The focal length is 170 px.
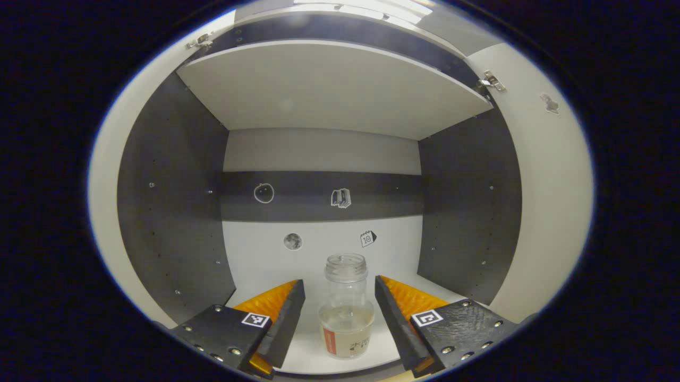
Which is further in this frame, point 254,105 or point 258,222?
point 258,222

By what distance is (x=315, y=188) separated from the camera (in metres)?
0.36

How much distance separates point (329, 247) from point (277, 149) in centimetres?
27.6

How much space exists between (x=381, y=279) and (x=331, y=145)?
329 mm

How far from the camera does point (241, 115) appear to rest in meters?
0.27

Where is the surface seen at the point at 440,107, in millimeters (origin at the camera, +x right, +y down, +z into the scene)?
(193, -187, 247)

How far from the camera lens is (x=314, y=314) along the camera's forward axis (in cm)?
26.9

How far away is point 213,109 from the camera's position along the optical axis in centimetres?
21.9

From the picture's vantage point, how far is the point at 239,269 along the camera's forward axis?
0.31 meters

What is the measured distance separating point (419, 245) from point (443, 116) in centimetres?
38.7

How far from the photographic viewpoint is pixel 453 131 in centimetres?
30.5

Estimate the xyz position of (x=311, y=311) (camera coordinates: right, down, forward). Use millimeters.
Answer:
(-62, 294, 280)

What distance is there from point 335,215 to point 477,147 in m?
0.35

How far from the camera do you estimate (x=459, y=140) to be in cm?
29.4

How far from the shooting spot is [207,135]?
0.23 m

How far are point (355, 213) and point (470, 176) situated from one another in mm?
276

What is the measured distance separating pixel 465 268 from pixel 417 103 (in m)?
0.40

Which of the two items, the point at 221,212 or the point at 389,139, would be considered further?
the point at 389,139

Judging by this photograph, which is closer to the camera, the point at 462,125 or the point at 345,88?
the point at 345,88

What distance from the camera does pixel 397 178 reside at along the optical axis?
1.359ft

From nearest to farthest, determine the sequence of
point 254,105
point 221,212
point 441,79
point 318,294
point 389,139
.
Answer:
point 441,79
point 254,105
point 221,212
point 318,294
point 389,139

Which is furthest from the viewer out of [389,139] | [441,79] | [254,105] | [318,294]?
[389,139]

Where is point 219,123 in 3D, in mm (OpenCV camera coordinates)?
(-254, -166, 261)
